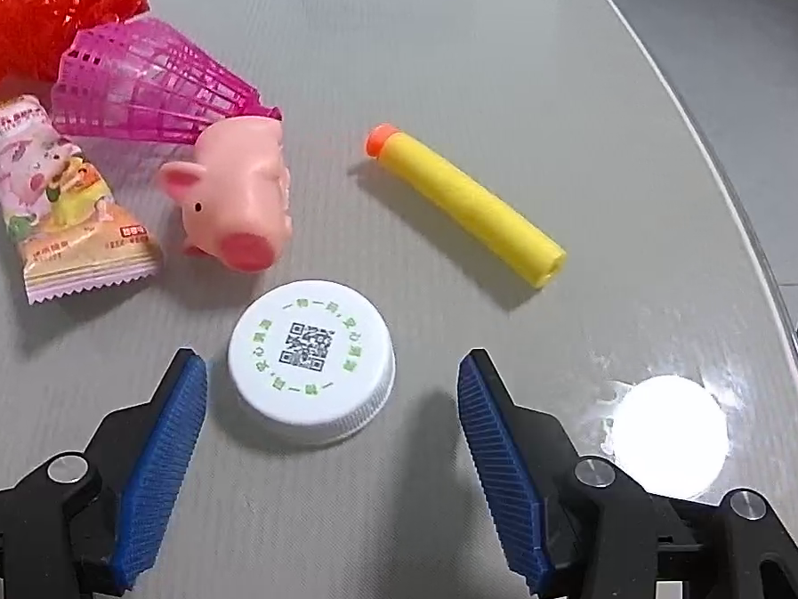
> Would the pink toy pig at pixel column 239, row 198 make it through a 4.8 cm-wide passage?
yep
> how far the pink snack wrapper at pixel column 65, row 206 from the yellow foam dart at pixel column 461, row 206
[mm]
Somewhere around 115 mm.
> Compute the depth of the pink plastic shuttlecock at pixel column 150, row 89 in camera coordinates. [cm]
It's about 16.0 cm away.
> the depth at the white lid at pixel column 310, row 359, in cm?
The camera is 12.1 cm from the white lid at pixel column 310, row 359.
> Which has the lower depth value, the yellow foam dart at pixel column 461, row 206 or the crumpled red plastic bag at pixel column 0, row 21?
the yellow foam dart
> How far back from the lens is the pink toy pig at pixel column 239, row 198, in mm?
Looks like 131 mm.
